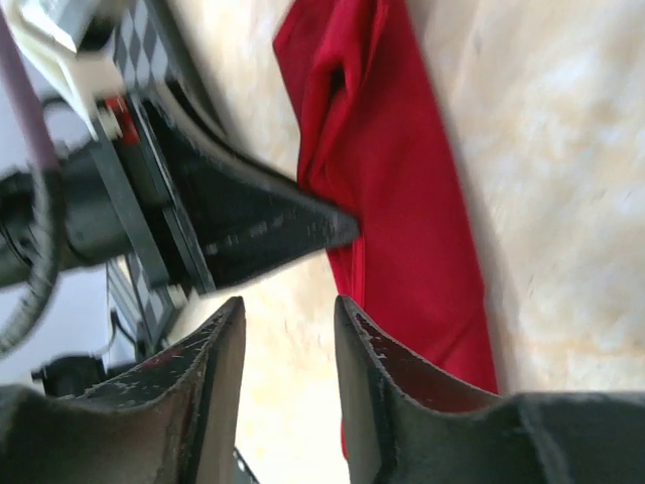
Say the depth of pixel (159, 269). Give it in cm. 19.4
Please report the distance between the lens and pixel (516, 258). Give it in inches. 6.9
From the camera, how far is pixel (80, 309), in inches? 30.3
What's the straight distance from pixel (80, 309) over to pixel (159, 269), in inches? 27.3
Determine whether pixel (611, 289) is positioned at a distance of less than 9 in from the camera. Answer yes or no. yes
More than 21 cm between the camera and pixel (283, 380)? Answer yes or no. yes
